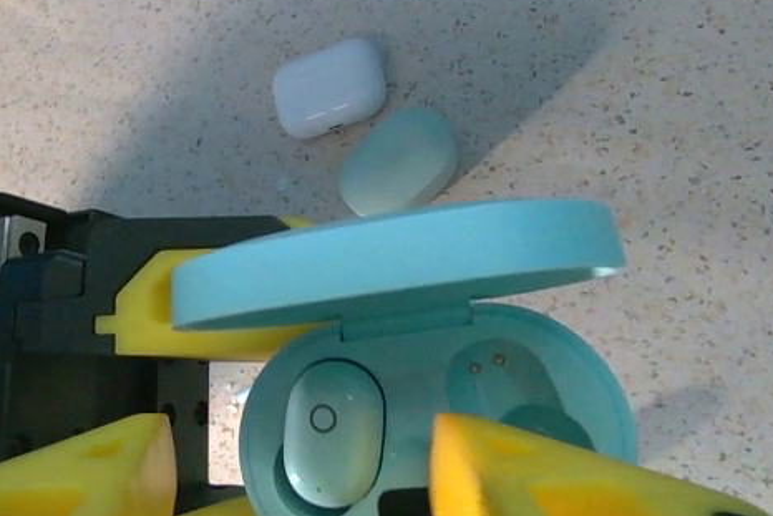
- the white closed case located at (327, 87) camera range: 33.3 centimetres
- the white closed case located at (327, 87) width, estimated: 5.9 centimetres
